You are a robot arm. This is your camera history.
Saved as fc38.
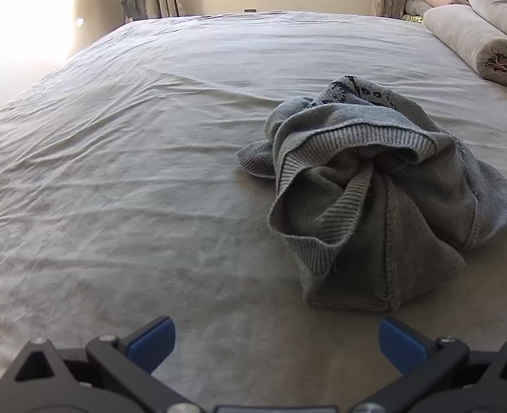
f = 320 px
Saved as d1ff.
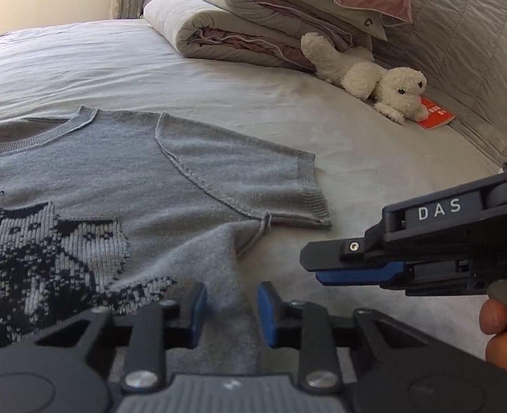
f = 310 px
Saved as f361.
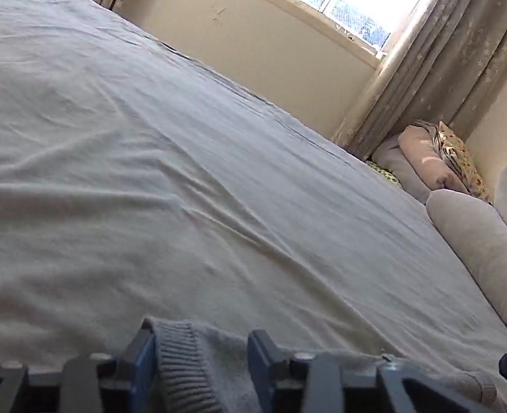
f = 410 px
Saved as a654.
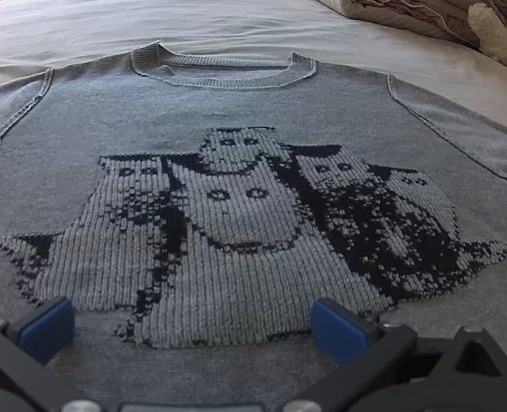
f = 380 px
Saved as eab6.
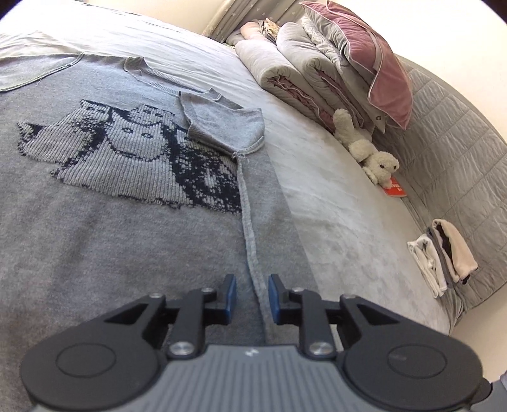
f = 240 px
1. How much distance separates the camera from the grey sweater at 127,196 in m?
about 0.161 m
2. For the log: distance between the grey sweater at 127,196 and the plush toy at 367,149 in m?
about 0.791 m
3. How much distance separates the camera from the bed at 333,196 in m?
about 0.418 m
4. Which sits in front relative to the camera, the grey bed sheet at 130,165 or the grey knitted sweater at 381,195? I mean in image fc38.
the grey knitted sweater
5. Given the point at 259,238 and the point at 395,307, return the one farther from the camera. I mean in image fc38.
the point at 259,238
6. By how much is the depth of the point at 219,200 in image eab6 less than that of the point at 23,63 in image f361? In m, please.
0.170 m
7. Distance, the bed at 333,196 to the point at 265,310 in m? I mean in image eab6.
about 0.311 m
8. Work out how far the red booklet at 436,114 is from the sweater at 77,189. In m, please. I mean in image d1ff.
about 0.769 m
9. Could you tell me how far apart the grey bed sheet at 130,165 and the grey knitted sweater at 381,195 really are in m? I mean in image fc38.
about 0.283 m
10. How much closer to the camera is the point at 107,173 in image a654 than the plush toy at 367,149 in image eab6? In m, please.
0.512 m
